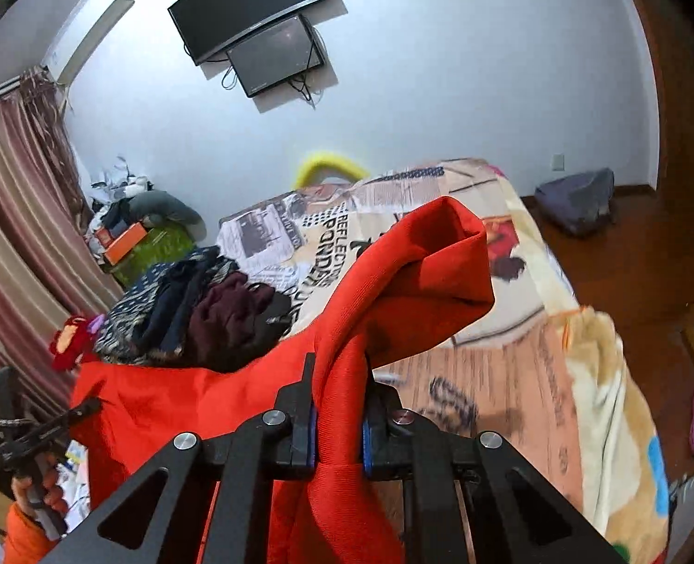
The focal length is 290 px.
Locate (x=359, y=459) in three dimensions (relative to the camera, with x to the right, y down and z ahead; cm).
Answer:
(0.4, 4.9, 6.8)

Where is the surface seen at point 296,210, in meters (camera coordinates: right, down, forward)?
(-0.126, -0.179, 0.695)

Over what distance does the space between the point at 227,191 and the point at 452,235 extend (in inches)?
63.62

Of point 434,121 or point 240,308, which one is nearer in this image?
point 240,308

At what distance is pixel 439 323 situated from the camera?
0.357ft

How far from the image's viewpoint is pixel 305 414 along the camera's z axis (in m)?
0.079

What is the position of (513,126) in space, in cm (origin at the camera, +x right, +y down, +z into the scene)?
(80.2, -74.5, 104.9)

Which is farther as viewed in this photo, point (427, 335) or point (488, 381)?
point (488, 381)

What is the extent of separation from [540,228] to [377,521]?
1464mm

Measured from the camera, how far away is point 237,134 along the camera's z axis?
1.245 meters

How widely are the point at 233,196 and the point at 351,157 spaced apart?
70.5 cm

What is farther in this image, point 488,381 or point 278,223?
point 278,223

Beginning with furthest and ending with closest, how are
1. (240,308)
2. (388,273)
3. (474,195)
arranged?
(474,195) → (240,308) → (388,273)

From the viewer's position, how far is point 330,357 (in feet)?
0.293

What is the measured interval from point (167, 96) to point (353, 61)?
0.993 m

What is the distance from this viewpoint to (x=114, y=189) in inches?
50.87

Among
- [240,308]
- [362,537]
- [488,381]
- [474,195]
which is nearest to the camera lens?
[362,537]

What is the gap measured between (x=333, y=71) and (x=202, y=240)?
132.3cm

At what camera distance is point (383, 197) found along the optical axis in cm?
60.1

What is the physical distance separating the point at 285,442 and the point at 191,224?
185.4cm

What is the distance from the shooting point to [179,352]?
303 mm

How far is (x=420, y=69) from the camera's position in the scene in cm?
96.2

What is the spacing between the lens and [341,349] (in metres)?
0.092
